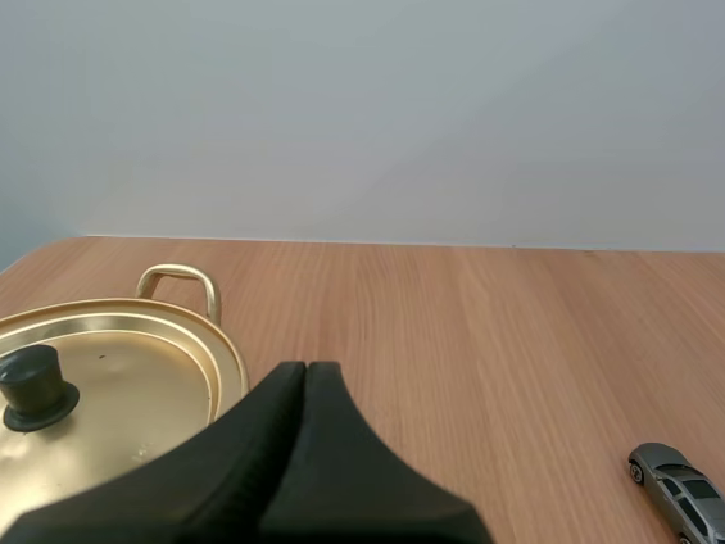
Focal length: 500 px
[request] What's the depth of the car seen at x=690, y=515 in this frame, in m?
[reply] 0.231 metres
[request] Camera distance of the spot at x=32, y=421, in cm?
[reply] 20.7 centimetres
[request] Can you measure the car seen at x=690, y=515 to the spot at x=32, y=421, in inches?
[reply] 11.5 inches
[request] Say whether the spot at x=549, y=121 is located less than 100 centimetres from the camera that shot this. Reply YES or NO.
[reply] YES
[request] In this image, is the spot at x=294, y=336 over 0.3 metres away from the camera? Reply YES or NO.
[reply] YES
